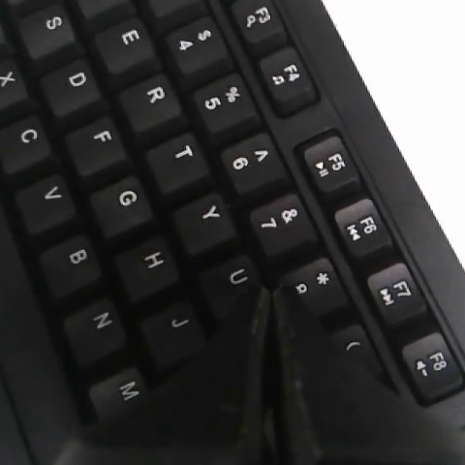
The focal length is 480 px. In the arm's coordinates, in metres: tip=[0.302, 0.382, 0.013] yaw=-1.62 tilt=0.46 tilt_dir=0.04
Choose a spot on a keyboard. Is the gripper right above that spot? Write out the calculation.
Keyboard: pixel (121, 144)
Spot straight below the gripper: (270, 344)
Gap right in the picture ~ -0.043 m
Gap up in the picture ~ 0.053 m
Picture right, in the arm's axes = (cos(yaw), sin(yaw)) = (cos(-1.62), sin(-1.62)) = (-0.049, -0.999)
Picture up, in the arm's axes = (-sin(yaw), cos(yaw)) = (0.999, -0.049)
Move = gap right * picture right + gap up * picture up = -0.043 * (-0.049, -0.999) + 0.053 * (0.999, -0.049) = (0.055, 0.040) m
Goal = tip + move = (0.302, 0.382) + (0.055, 0.040) = (0.357, 0.422) m
Length of the move = sqrt(0.055**2 + 0.040**2) = 0.068 m
Lined up (within 0.02 m)? 0.068 >= 0.02, so no
